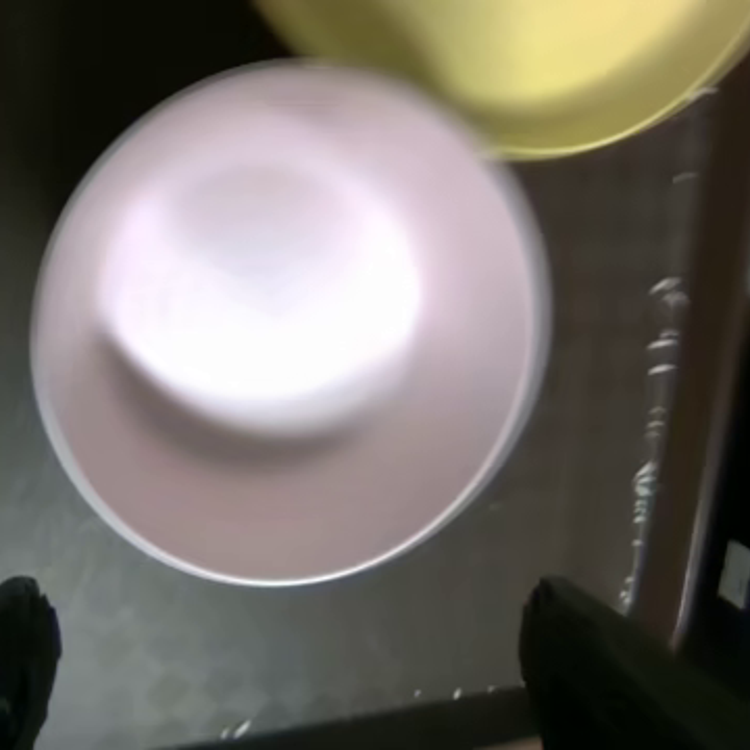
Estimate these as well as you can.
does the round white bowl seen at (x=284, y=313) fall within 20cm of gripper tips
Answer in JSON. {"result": true}
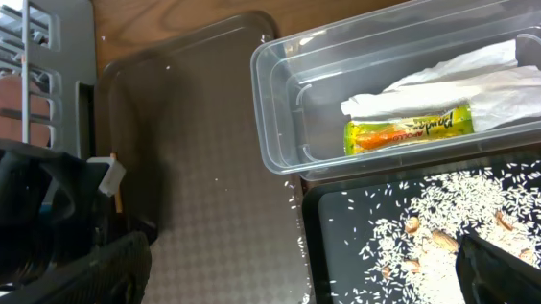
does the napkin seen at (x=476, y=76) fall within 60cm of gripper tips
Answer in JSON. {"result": true}
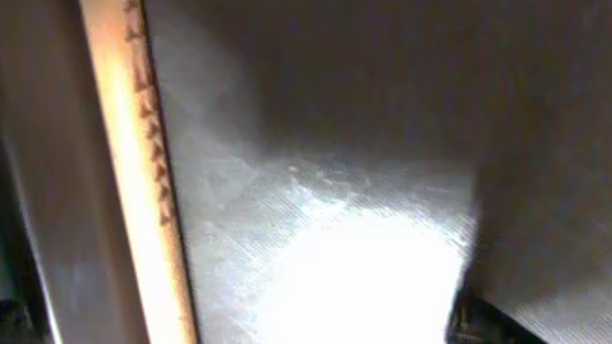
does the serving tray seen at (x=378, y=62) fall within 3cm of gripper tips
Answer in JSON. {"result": false}
